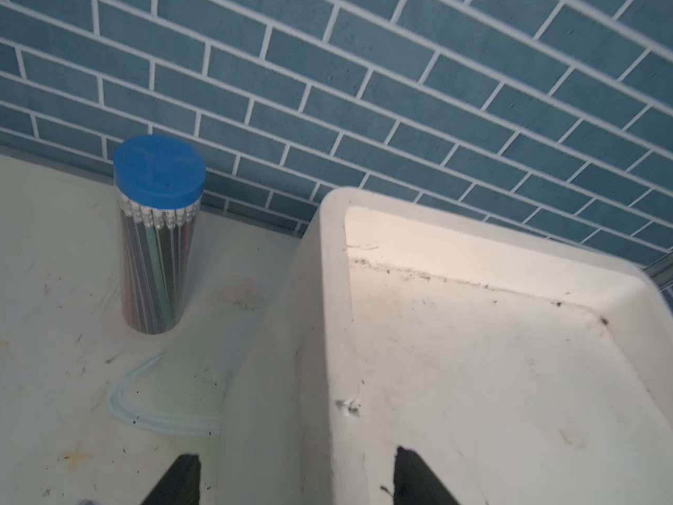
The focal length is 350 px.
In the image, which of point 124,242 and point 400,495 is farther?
point 124,242

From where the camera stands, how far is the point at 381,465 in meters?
0.149

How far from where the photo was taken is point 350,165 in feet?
1.668

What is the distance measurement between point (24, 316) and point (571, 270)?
19.28 inches

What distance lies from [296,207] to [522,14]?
34.6cm

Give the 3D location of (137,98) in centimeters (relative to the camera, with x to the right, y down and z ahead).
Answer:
(-25.5, -18.3, 42.1)

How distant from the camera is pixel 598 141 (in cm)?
50.8

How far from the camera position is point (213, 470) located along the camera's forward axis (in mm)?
326

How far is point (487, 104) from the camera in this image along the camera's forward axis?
46.0cm

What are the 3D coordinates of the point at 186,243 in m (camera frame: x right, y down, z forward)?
(-0.136, -0.007, 0.301)

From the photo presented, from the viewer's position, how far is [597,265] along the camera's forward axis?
26.7 cm

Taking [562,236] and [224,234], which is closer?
[224,234]

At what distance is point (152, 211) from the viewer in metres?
0.253

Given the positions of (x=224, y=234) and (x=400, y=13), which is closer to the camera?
(x=400, y=13)

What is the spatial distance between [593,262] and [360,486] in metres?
0.231

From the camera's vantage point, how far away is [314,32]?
0.386 metres

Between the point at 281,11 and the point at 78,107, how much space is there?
288mm
